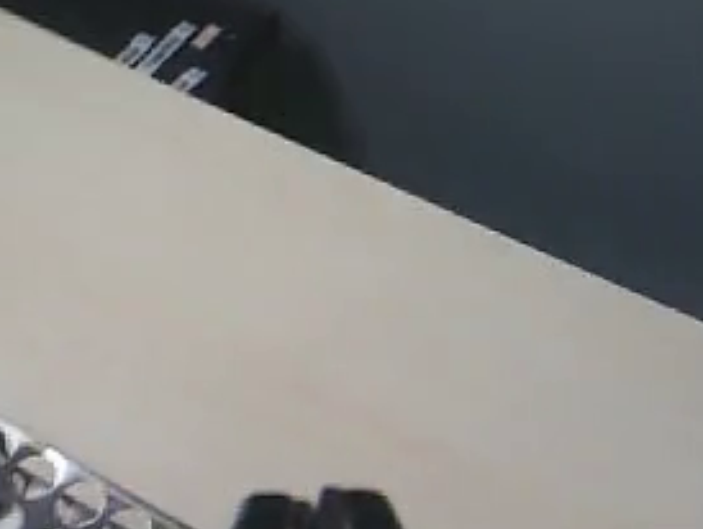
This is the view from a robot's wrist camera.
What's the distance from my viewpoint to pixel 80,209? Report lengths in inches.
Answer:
31.6 inches, roughly.
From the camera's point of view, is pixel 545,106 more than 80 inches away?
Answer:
No
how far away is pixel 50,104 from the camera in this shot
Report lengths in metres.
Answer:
It's roughly 0.861 metres from the lens.
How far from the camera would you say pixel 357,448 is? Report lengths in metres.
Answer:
0.695 metres, roughly.
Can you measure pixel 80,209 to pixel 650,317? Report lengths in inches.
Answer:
Approximately 14.1 inches.
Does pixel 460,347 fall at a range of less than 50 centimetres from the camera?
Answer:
No
